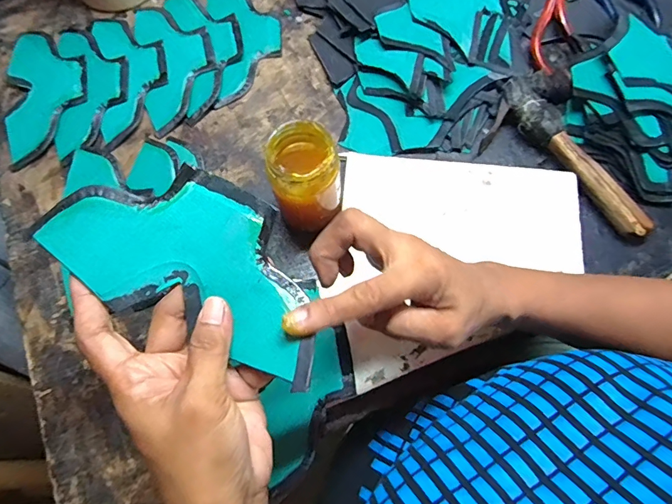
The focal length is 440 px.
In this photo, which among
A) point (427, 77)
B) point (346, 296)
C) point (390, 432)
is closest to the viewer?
point (346, 296)

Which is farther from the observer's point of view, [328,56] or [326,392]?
[328,56]

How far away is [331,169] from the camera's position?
13.61 inches

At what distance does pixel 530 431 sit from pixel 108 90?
51.4cm

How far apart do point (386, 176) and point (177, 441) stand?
30.8 centimetres

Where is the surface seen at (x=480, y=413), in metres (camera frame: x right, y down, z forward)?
(0.088, 0.098, 0.265)

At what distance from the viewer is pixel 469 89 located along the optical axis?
0.453 metres

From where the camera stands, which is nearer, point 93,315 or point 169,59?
point 93,315

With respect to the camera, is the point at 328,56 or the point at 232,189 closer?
the point at 232,189

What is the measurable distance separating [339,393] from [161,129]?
0.336 metres

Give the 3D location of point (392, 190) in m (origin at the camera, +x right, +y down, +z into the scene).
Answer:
(0.057, -0.062, 0.435)

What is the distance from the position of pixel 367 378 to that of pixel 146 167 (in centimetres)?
30.8

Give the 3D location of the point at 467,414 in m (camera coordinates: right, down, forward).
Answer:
(0.082, 0.101, 0.272)

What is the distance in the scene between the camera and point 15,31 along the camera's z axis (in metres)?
0.526

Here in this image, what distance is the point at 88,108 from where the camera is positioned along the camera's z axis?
1.565 feet

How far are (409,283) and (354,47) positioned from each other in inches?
13.61

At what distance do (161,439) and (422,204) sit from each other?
313 millimetres

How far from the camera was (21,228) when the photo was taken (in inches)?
17.28

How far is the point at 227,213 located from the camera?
25.3 cm

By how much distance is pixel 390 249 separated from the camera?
255mm

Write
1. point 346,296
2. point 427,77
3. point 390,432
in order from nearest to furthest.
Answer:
point 346,296
point 390,432
point 427,77

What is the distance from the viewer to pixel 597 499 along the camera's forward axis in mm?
203

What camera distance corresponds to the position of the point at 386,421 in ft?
1.207
